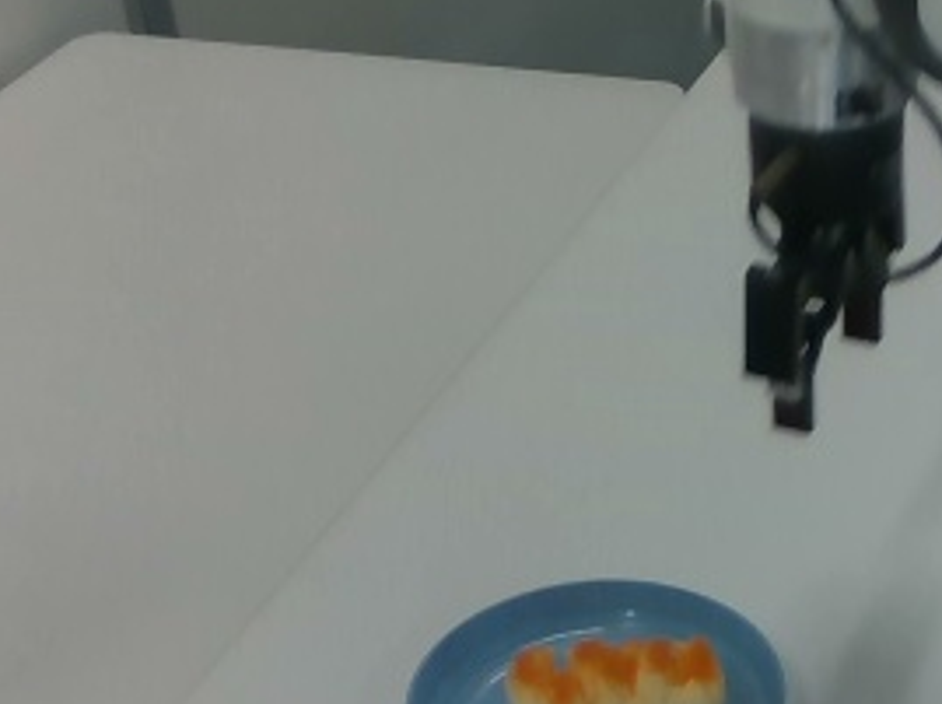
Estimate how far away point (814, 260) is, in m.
1.024
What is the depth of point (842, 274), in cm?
103.9
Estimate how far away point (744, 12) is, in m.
0.961
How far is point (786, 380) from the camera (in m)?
1.029
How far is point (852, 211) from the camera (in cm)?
100.9
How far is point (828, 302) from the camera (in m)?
1.040
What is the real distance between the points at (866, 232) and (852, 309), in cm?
8.3
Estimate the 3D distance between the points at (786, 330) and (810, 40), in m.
0.139
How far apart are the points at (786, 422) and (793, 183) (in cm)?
12.6
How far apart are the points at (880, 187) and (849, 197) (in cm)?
1.7
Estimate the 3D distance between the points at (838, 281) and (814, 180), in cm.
6.1
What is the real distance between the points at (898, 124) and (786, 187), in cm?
6.0
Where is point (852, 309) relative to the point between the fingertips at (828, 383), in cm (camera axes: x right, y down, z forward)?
1.5, -4.1, 1.9
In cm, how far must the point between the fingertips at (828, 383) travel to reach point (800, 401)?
5.4
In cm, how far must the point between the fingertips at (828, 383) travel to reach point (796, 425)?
5.5
